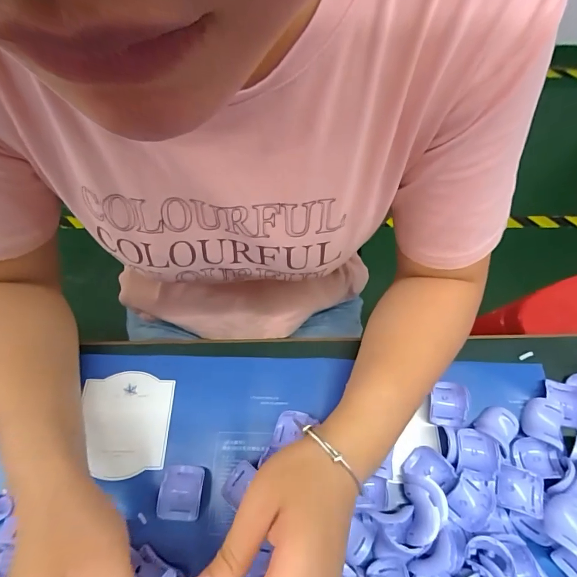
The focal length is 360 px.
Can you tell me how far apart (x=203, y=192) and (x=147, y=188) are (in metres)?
0.04

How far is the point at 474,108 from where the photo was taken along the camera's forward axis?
0.664 ft

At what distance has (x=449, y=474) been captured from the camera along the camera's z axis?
0.931ft

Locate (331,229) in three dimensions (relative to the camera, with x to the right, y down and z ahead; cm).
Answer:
(3.1, -4.2, 25.9)

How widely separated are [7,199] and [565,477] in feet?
1.49

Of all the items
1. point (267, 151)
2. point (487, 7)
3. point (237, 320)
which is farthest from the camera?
point (237, 320)

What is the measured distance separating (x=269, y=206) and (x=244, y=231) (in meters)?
0.03

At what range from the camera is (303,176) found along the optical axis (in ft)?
0.76

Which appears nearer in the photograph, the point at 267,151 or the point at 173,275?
the point at 267,151

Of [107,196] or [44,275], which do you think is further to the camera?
[44,275]

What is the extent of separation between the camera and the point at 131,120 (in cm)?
9.7

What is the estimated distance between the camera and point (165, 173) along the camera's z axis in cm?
22.8

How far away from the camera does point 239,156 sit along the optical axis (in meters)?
0.22

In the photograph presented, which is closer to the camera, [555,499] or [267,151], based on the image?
[267,151]

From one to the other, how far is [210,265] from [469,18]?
0.705 ft

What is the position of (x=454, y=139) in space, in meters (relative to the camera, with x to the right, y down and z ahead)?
(0.100, -0.090, 0.218)

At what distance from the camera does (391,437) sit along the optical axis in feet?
0.83

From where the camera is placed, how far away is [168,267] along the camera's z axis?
0.914 feet

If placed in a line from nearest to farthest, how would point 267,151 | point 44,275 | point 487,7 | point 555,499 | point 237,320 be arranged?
point 487,7 → point 267,151 → point 555,499 → point 44,275 → point 237,320

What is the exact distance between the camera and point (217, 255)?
0.914ft

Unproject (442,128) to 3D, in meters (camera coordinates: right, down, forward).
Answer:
(0.090, -0.094, 0.212)

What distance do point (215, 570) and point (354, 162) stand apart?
23.8 centimetres

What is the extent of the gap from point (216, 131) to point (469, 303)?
9.37 inches
